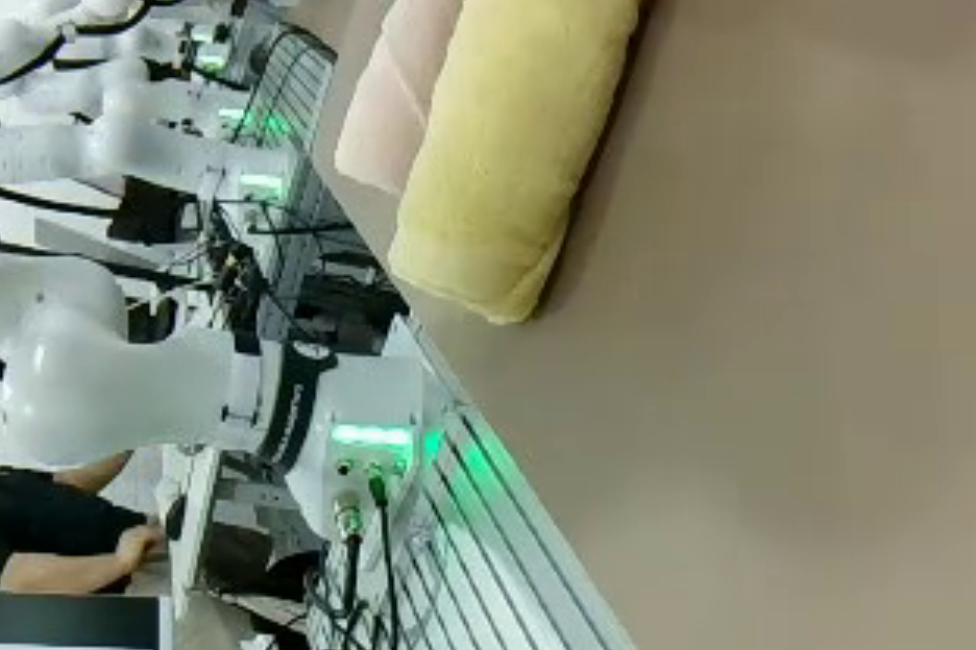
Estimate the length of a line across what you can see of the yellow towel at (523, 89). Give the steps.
True size ≈ 8.1 cm
Edges: (446, 62), (609, 119)
Size in pixels = √((609 − 446)² + (119 − 62)²) = 173 px
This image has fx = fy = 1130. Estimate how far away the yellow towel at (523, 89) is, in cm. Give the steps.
Depth = focal length × true size / size in pixels = 1130 × 8.1 / 173 = 52.9 cm
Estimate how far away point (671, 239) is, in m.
0.451
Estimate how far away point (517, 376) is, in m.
0.566
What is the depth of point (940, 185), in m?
0.312
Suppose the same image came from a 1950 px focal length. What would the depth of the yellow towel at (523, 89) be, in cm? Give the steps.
Depth = focal length × true size / size in pixels = 1950 × 8.1 / 173 = 91.3 cm
